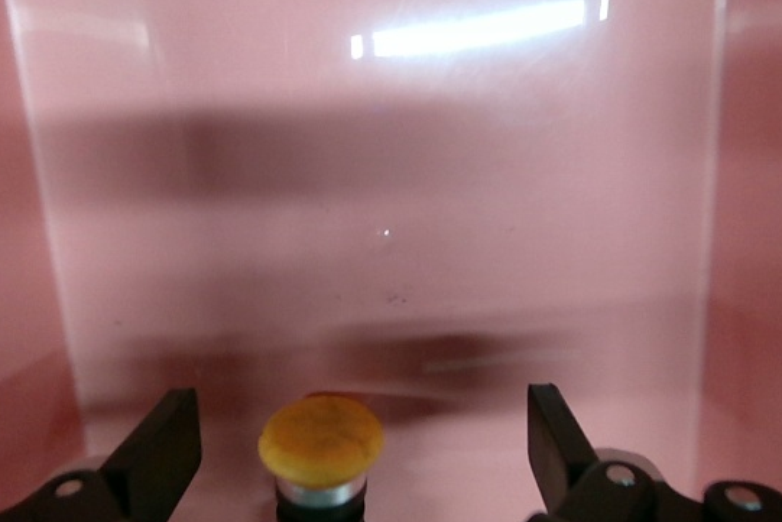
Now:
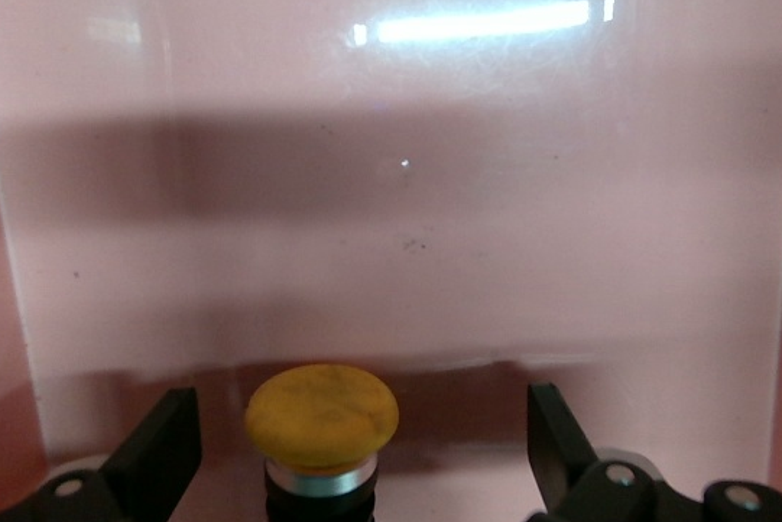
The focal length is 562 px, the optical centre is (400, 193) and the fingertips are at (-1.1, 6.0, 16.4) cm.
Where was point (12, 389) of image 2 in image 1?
[51, 353]
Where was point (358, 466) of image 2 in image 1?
[351, 481]
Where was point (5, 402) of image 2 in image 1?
[44, 365]
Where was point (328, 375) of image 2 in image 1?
[327, 407]
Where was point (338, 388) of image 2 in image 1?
[335, 418]
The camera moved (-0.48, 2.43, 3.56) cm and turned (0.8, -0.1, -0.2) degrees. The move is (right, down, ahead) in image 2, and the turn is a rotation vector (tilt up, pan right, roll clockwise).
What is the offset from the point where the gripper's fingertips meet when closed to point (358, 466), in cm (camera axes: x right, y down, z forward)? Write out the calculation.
Match in image 1: (351, 481)
Lens distortion: small
Without the rotation = (351, 481) rotated by (-0.8, 0.1, 0.2) degrees = (351, 491)
Shift in y = 491 - 466 = 25 px
Pixels from centre = 491 - 193 = 298 px
Depth = (focal length * move down - pixels from centre * move ahead) / shift = (562 * 2.43 - 298 * 3.56) / 25 = (1365.66 - 1060.88) / 25 = 304.78 / 25 = 12.2 cm
Right of the camera = (x - centre x) * depth / focal length = (358 - 400) * 12.2 / 562 = -0.9 cm
Down from the camera = (y - centre y) * depth / focal length = (466 - 193) * 12.2 / 562 = 5.9 cm
From the fingertips = (right, down, depth) - fingertips = (-0.9, 5.9, 12.2) - (-1.1, 6.0, 16.4) = (0.2, -0.1, -4.2) cm
Between the fingers? maybe
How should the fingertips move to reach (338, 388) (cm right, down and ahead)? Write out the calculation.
Match in image 1: (335, 418)
Lens distortion: small
Without the rotation = (335, 418) rotated by (-0.8, 0.1, 0.2) degrees = (335, 427)
Shift in y = 427 - 388 = 39 px
Pixels from centre = 427 - 193 = 234 px
Depth = (focal length * move down - pixels from centre * move ahead) / shift = (562 * 2.43 - 234 * 3.56) / 39 = (1365.66 - 833.04) / 39 = 532.62 / 39 = 13.7 cm
Right of the camera = (x - centre x) * depth / focal length = (338 - 400) * 13.7 / 562 = -1.5 cm
Down from the camera = (y - centre y) * depth / focal length = (388 - 193) * 13.7 / 562 = 4.8 cm
From the fingertips = (right, down, depth) - fingertips = (-1.5, 4.8, 13.7) - (-1.1, 6.0, 16.4) = (-0.4, -1.2, -2.7) cm
Between the fingers? maybe
